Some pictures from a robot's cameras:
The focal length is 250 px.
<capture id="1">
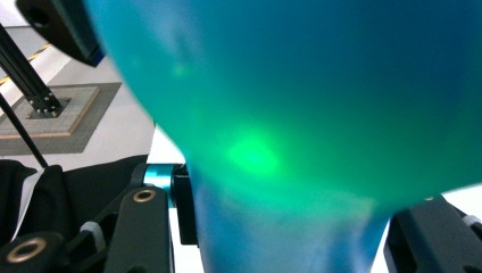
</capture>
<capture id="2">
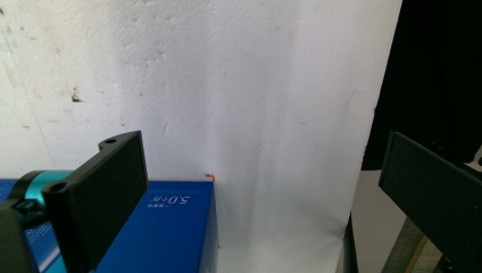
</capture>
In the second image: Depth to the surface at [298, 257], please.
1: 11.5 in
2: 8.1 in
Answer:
1
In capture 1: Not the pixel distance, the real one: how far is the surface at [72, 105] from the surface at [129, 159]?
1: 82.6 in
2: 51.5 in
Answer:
2
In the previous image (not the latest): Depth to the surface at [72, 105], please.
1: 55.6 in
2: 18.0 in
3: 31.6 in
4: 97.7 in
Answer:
1
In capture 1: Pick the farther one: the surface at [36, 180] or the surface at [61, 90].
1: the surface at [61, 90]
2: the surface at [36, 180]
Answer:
1
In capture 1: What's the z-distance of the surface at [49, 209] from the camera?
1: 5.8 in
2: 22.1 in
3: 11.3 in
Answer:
3
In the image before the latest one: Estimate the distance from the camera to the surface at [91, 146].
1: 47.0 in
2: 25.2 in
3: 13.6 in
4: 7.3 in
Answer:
1
